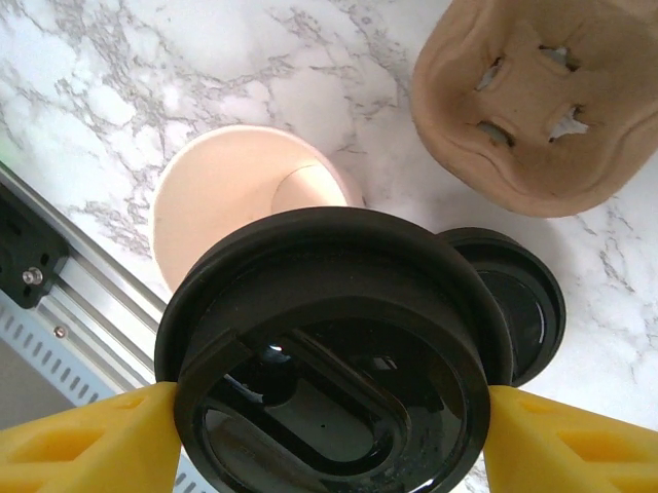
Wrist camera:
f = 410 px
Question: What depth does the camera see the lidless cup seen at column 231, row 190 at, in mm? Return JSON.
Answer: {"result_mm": 215}

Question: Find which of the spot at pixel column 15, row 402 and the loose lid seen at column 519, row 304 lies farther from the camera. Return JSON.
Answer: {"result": "spot at pixel column 15, row 402"}

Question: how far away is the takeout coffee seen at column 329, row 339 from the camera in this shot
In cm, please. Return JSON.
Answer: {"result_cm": 8.0}

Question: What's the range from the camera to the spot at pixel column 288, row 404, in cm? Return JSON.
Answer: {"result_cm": 8.5}

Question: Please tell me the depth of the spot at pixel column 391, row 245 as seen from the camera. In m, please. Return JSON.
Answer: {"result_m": 0.086}

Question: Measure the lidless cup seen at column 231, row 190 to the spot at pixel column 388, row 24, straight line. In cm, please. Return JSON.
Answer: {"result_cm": 13.2}

